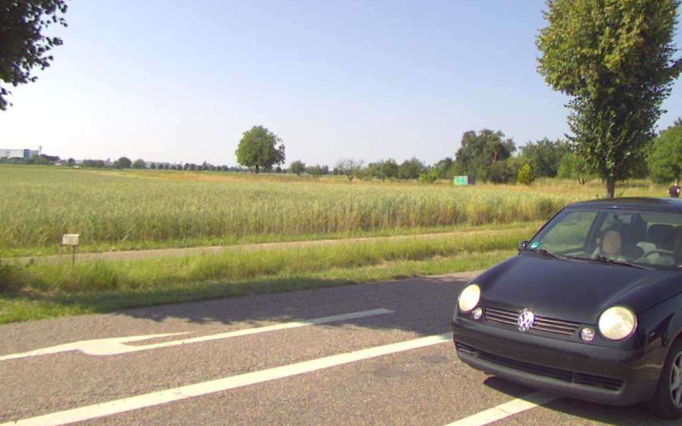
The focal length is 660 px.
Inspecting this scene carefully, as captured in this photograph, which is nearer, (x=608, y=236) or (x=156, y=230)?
(x=608, y=236)

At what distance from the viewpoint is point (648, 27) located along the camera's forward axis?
19345 millimetres

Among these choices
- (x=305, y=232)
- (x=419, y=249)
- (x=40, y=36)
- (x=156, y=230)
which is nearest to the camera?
(x=40, y=36)

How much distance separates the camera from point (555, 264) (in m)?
5.13

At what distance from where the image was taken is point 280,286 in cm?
968

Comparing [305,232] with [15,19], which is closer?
[15,19]

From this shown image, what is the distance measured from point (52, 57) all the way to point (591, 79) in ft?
51.2

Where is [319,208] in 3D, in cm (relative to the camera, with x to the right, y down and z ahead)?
(-66, -14, 2035)

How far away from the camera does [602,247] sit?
20.2 feet

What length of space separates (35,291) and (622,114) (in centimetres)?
1754

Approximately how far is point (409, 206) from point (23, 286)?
1574 centimetres

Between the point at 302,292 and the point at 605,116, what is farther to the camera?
the point at 605,116

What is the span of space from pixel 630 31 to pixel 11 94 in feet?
55.3

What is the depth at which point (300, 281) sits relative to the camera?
10.2m

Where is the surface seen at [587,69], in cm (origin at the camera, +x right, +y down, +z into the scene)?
(741, -417, 2006)

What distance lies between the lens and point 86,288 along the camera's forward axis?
984cm

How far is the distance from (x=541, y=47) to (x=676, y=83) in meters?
4.18

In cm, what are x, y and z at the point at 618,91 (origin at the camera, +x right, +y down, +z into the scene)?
(837, -352, 2013)

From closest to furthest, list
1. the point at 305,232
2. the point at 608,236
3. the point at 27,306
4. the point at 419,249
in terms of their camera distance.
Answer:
the point at 608,236
the point at 27,306
the point at 419,249
the point at 305,232

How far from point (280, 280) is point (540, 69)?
15029 mm

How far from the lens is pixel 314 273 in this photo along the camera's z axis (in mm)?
11553

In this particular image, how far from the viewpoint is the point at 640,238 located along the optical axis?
6231 mm

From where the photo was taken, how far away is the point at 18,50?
8.67 m
